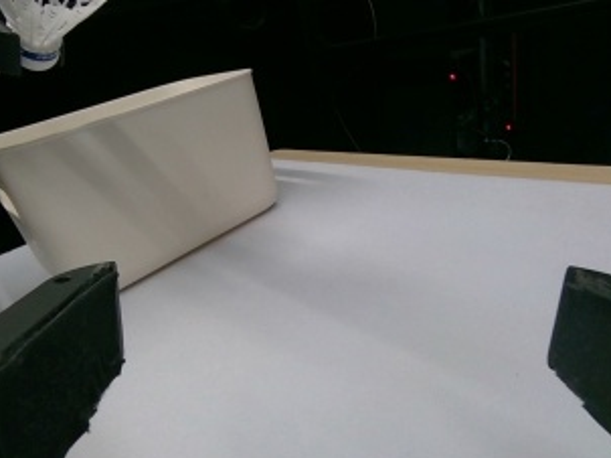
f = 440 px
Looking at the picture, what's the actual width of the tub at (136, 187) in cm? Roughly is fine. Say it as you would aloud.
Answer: Twenty-four centimetres
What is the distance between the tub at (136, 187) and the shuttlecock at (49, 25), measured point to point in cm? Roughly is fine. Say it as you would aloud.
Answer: Eighteen centimetres
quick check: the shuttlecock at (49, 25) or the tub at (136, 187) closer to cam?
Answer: The shuttlecock
